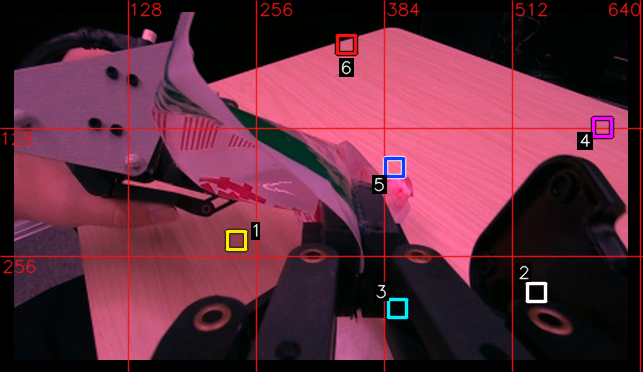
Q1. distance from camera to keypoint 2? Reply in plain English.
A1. It's roughly 107mm from the lens.

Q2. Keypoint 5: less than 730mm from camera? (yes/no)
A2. yes

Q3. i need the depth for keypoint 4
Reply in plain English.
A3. Maybe 372mm.

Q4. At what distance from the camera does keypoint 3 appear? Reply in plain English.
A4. Roughly 74mm from the viewpoint.

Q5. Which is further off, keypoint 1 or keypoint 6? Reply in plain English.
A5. I'd go with keypoint 6.

